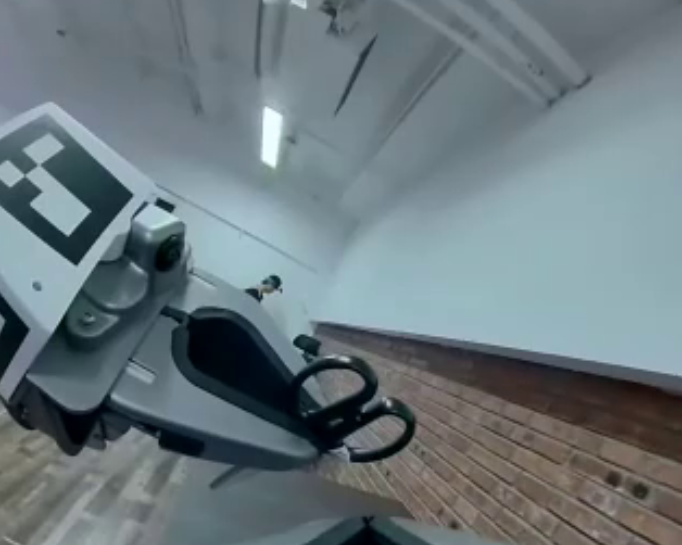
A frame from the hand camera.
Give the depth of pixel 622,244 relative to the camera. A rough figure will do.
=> 2 feet
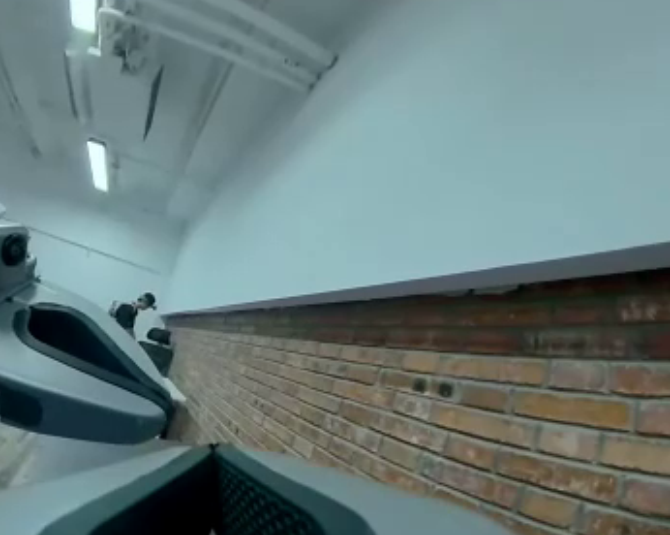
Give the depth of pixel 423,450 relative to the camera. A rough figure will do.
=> 2 feet
